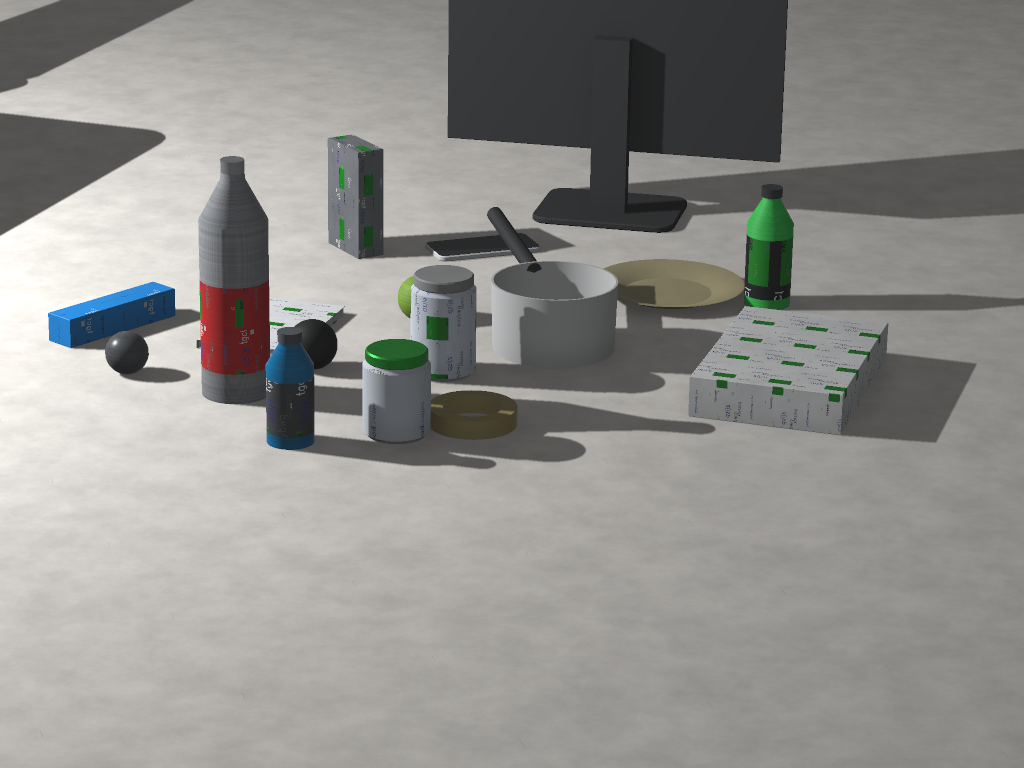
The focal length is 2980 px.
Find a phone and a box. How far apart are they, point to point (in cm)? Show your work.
Phone: at (475, 247), depth: about 441.0 cm
Box: at (111, 314), depth: about 403.0 cm
Gap across the image: about 49.9 cm
Depth gap = 441.0 - 403.0 = 38.0 cm
Straight-line distance = sqrt(gap across the image^2 + depth gap^2) = sqrt(49.9^2 + 38.0^2) = 62.7 cm
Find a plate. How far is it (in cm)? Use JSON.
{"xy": [674, 283], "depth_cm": 427.8}
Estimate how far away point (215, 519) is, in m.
3.446
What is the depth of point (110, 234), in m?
4.470
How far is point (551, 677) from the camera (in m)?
3.067
